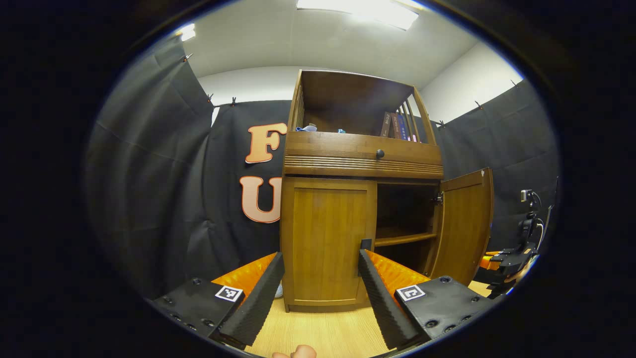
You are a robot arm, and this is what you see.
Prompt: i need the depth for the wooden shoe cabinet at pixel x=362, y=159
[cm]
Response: Around 46.1 centimetres.

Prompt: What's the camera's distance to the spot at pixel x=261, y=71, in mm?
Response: Roughly 2001 millimetres from the viewpoint.

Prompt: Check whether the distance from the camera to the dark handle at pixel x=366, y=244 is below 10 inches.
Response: No

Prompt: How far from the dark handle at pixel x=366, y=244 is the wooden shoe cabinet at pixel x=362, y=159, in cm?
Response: Estimated: 28.4 centimetres.

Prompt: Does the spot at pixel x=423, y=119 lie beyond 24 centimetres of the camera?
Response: Yes

